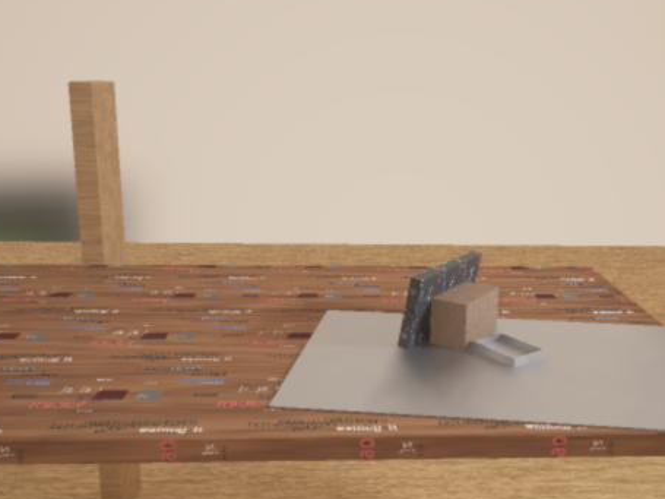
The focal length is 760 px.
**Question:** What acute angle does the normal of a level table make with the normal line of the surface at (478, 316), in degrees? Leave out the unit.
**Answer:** 90

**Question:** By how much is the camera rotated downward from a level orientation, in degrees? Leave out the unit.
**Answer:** 13

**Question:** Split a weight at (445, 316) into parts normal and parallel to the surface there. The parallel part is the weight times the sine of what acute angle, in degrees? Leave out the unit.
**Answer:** 90

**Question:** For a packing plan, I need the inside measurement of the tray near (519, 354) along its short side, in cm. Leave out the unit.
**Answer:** 5

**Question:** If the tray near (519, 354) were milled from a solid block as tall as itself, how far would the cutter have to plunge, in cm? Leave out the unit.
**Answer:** 1

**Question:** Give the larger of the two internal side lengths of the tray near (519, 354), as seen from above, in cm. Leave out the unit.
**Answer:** 7

